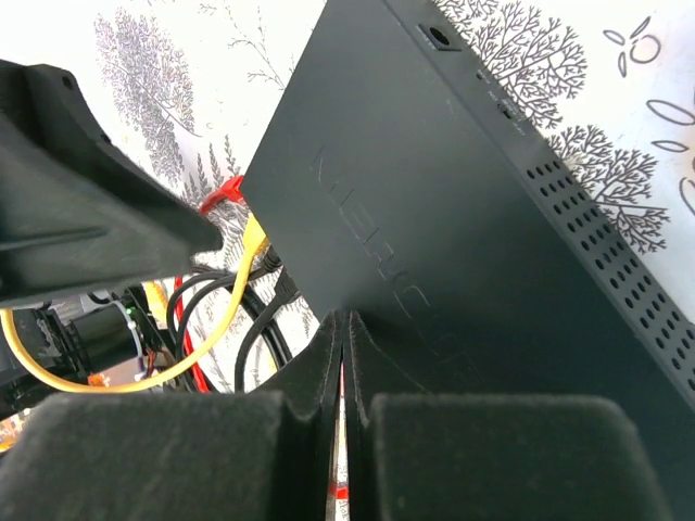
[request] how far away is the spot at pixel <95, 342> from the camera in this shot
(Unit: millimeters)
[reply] 400 mm.
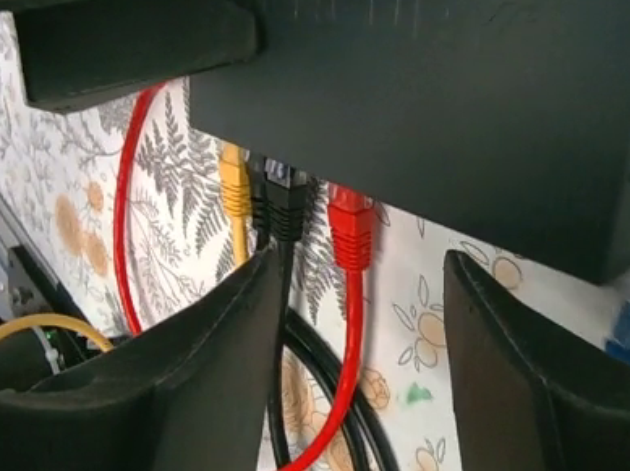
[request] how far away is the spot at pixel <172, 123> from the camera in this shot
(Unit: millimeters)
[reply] 292 mm.
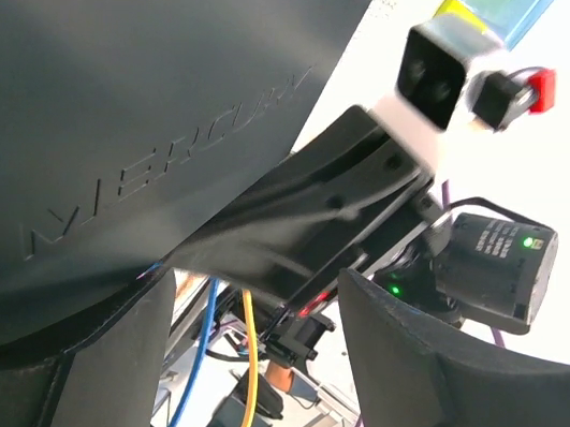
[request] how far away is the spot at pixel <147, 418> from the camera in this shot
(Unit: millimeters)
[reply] 112 mm.
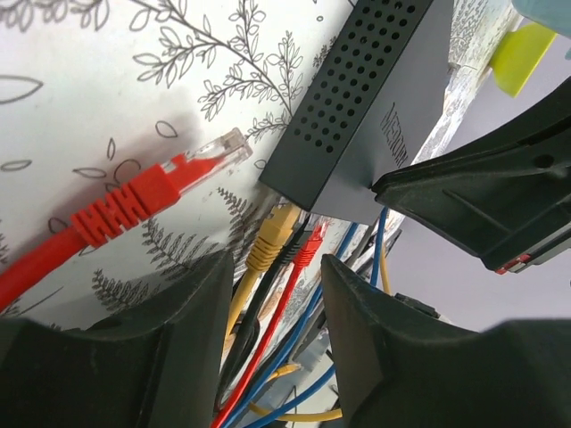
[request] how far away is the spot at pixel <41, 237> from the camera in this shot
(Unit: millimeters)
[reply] 75 mm.
